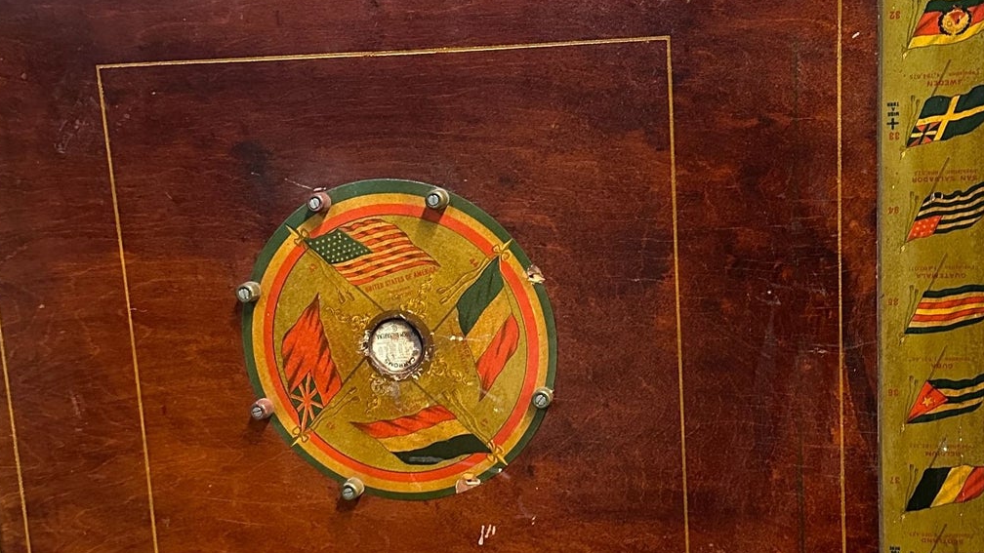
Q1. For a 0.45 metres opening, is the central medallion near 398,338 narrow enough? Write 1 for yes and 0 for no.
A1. 1

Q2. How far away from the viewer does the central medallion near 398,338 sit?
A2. Around 0.989 metres.

